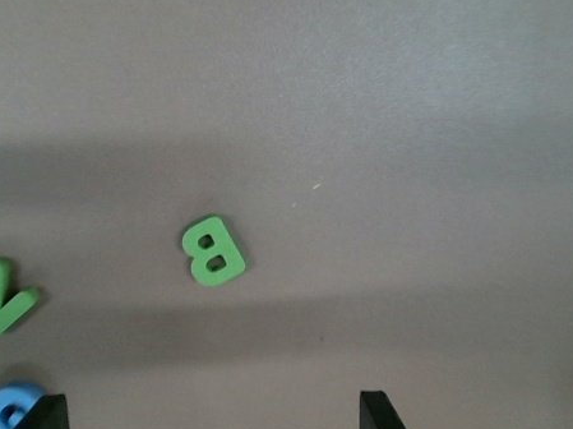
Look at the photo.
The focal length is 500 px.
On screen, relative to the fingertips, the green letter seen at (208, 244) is higher.
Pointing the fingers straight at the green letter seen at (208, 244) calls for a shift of 0.007 m to the left and 0.039 m up.
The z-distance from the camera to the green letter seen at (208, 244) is 0.242 m.
